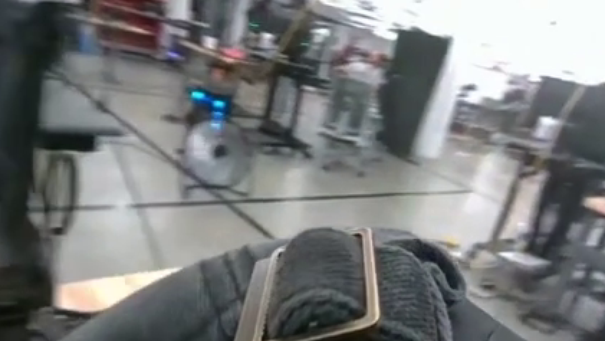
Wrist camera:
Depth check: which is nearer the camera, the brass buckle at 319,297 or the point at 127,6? Closer: the brass buckle at 319,297
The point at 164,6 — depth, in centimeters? I'd estimate 549.5 centimeters.
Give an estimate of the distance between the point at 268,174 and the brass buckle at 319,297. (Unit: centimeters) My estimate is 409.5 centimeters.
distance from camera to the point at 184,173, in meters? Its depth is about 3.736 meters.
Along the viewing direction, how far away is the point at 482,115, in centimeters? Roughly 506.1 centimeters from the viewpoint.
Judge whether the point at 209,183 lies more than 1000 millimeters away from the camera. Yes
